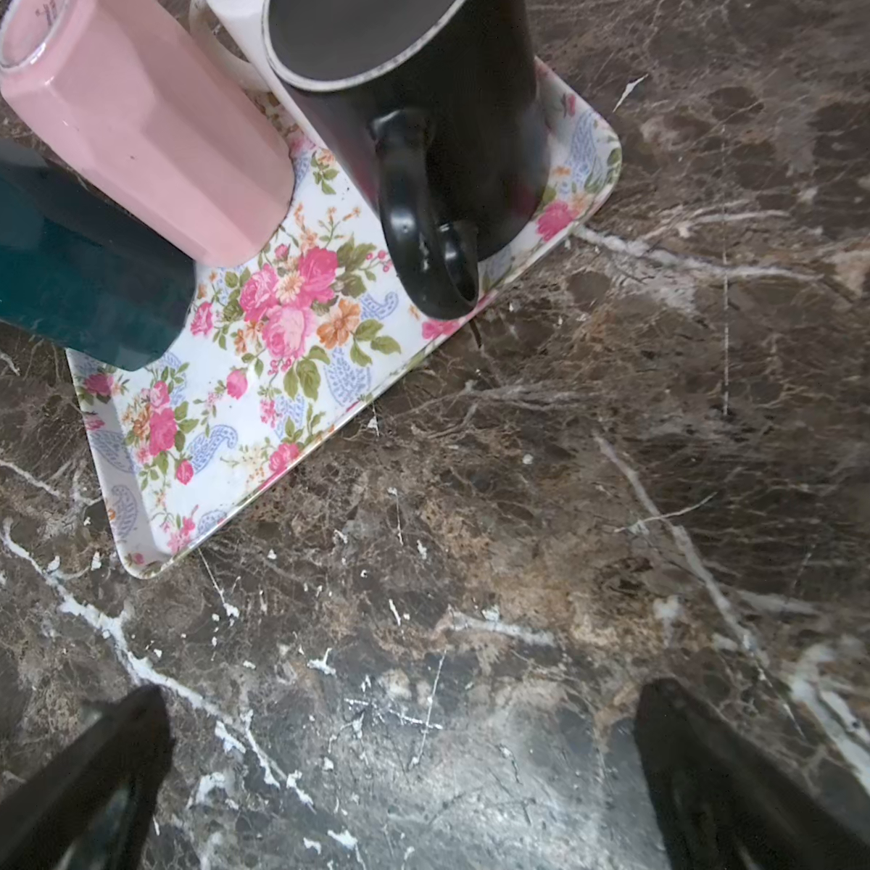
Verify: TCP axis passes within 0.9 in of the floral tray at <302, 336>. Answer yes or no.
No
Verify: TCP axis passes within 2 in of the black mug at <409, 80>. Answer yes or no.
No
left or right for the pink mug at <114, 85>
Left, that's it.
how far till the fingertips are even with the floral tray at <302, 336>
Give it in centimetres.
Something like 18.3 cm.
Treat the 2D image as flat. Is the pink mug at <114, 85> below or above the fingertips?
In the 2D image, the pink mug at <114, 85> is above the fingertips.
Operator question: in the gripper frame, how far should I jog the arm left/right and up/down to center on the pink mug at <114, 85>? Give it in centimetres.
Move 11.2 cm left and 11.5 cm up.
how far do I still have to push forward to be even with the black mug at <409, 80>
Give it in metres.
I'd say 0.101 m.
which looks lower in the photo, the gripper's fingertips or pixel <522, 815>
In the photo, pixel <522, 815> appears lower than the gripper's fingertips.
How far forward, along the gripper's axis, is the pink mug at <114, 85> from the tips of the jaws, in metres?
The pink mug at <114, 85>: 0.167 m.
